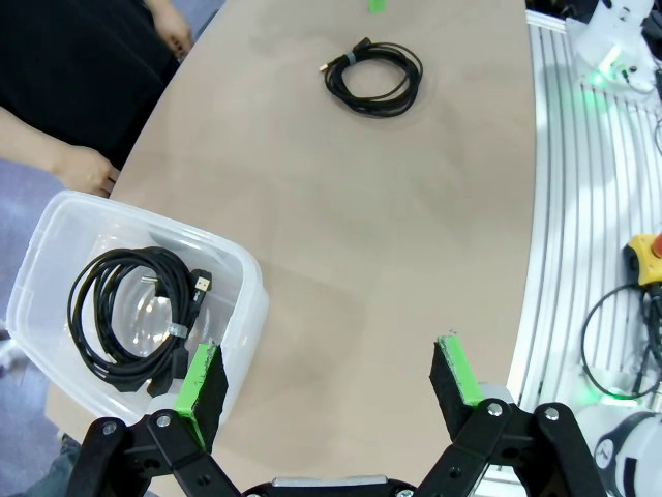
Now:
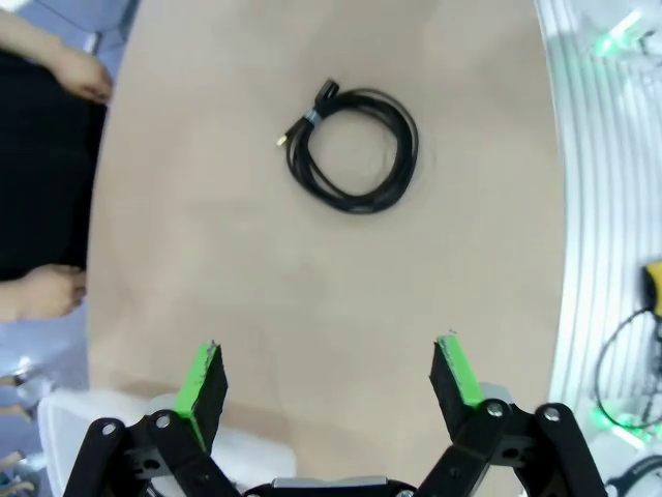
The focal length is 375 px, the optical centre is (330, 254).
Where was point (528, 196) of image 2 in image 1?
[506, 126]
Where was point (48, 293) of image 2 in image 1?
[85, 165]
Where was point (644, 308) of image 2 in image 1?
[628, 284]
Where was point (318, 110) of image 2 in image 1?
[354, 54]
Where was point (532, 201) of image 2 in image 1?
[509, 130]
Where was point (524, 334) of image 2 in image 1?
[503, 224]
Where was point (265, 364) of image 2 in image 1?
[266, 217]
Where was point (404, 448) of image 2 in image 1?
[380, 317]
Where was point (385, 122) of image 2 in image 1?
[401, 67]
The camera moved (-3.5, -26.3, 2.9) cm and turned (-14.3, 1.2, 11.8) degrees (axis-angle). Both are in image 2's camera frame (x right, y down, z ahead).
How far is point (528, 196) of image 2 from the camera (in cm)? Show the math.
Match in image 1: (506, 126)
Lens distortion: too large to triangulate
Depth ≈ 36.7 cm
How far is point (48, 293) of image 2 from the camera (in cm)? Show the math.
Match in image 1: (85, 165)
Lens distortion: too large to triangulate
Depth ≈ 48.8 cm
